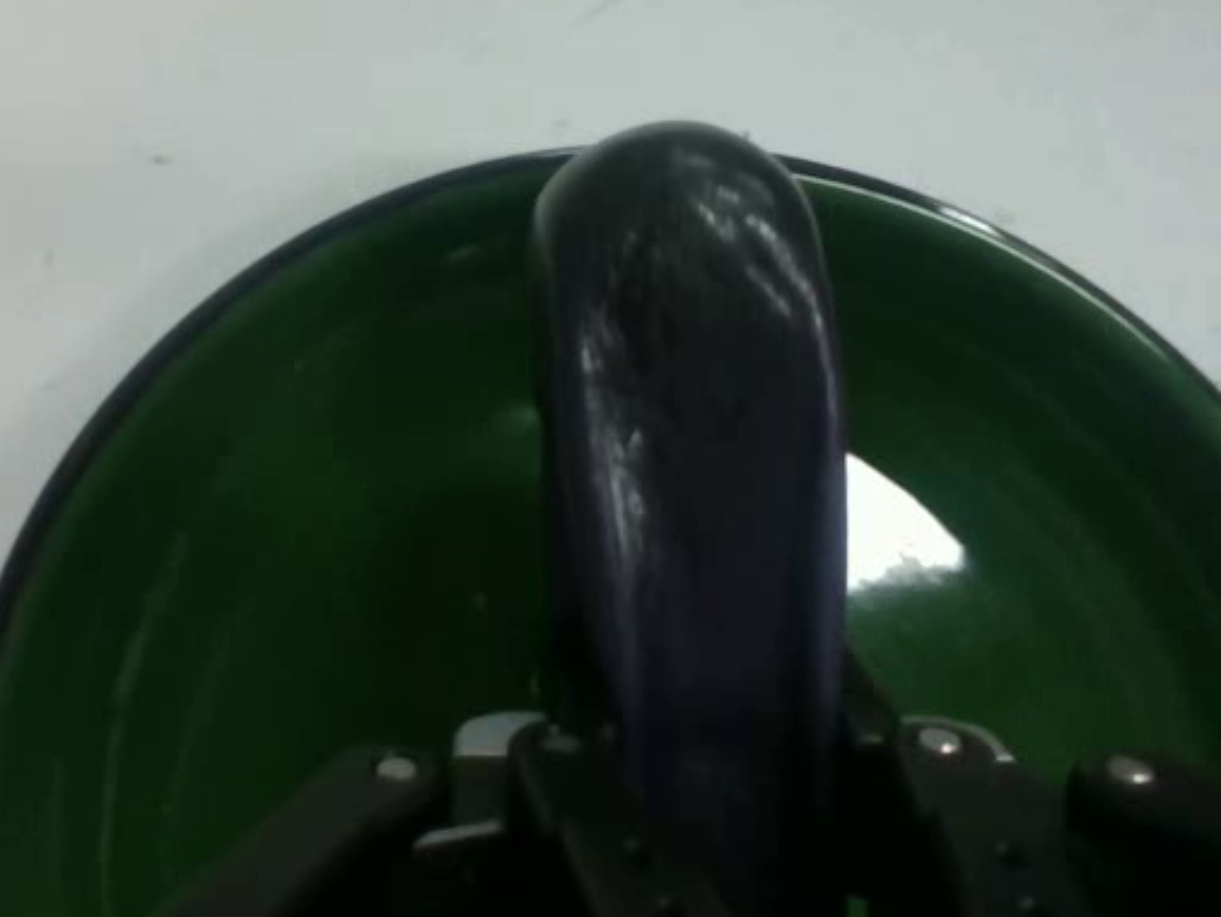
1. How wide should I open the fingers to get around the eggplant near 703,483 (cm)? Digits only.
3.2
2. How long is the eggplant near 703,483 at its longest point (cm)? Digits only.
8.4
